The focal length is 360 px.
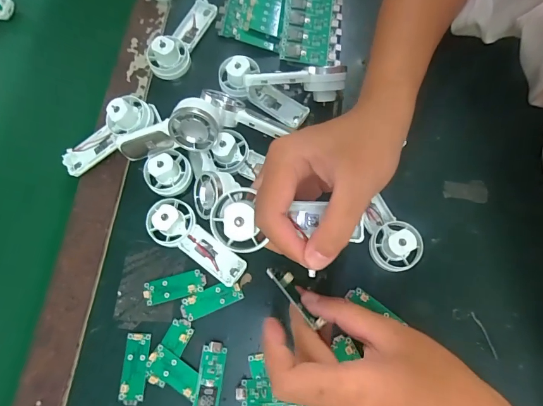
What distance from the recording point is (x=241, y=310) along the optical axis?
29.2 centimetres

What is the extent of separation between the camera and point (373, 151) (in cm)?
21.2

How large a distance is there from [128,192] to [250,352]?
175mm

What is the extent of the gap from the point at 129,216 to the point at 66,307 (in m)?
0.090

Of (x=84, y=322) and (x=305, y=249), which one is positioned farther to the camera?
(x=84, y=322)

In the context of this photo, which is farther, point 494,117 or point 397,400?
point 494,117

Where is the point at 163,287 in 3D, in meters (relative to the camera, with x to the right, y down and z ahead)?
(-0.090, 0.071, 0.297)

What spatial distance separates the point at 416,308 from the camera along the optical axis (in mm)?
288

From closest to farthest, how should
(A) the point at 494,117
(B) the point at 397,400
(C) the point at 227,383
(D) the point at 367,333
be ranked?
(B) the point at 397,400
(D) the point at 367,333
(C) the point at 227,383
(A) the point at 494,117

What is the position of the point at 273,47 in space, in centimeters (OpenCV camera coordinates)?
(0.2, -15.6, 35.6)

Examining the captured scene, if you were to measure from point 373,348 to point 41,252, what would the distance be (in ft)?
1.606

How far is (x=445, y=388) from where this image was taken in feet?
0.629

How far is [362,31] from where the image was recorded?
1.208 ft

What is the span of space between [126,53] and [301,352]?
1.092 feet

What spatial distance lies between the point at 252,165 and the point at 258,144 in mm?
20

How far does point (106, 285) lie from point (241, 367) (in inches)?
5.25

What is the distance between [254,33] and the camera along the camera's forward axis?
35.3 cm

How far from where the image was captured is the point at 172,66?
1.132ft

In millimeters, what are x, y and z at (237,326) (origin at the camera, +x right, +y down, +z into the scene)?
(-27, 101, 290)

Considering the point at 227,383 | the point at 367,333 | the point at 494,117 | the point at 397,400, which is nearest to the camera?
the point at 397,400

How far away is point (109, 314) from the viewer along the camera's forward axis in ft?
0.969

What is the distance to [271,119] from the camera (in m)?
0.324

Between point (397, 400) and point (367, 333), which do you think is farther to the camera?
point (367, 333)
